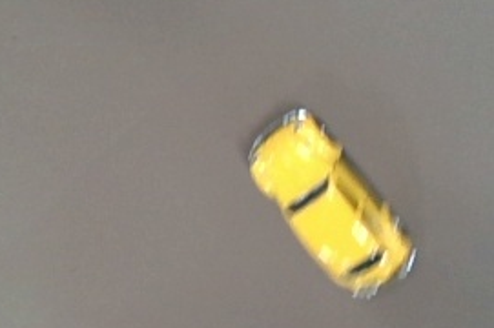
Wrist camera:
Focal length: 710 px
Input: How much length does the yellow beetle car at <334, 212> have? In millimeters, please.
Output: 110 millimeters
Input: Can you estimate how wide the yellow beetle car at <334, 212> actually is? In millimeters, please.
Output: 49 millimeters
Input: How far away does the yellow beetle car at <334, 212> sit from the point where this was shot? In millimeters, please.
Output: 378 millimeters
